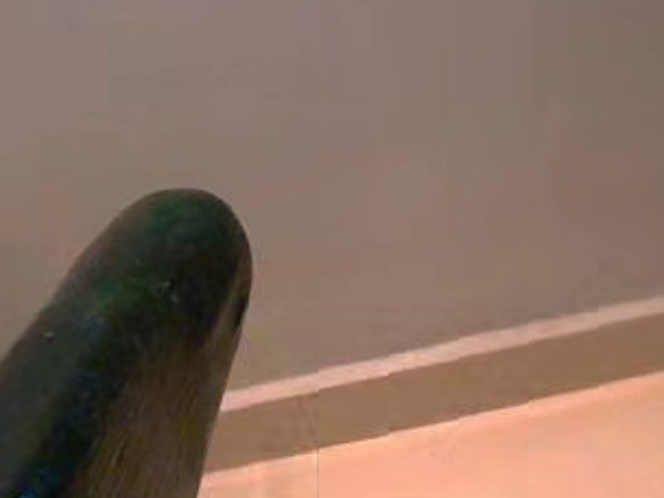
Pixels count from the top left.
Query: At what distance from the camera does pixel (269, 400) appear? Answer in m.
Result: approximately 0.909 metres
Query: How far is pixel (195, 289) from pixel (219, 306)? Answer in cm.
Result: approximately 0.7 centimetres
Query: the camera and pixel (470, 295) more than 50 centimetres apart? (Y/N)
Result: Y
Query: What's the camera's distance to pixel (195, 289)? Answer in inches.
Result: approximately 3.4 inches
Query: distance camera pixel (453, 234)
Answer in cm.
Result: approximately 79.8 centimetres
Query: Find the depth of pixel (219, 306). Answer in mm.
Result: approximately 92 millimetres
